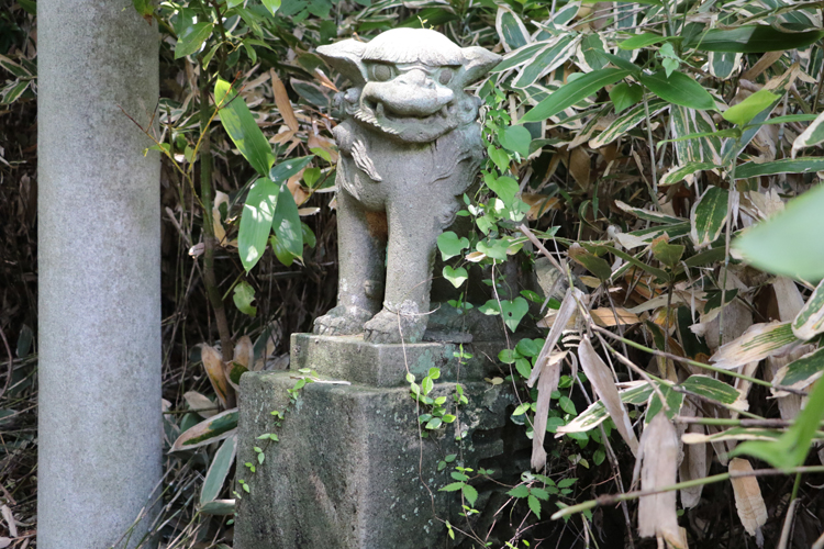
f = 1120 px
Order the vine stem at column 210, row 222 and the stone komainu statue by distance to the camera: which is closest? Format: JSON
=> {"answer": "stone komainu statue"}
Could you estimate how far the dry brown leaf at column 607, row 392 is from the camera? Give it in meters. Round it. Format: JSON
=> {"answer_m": 1.8}
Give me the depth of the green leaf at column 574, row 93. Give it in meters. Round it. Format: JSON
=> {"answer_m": 2.0}
